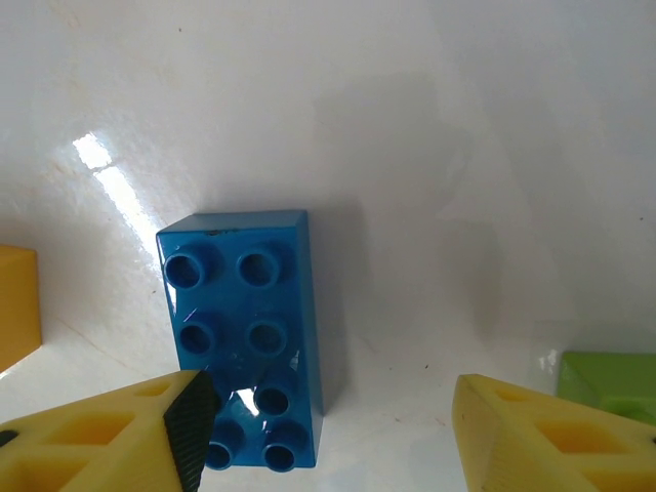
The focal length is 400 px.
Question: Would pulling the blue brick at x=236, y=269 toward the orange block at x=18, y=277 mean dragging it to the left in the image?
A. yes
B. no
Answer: A

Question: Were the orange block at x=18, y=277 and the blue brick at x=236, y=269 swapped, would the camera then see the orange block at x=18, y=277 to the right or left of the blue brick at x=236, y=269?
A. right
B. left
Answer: A

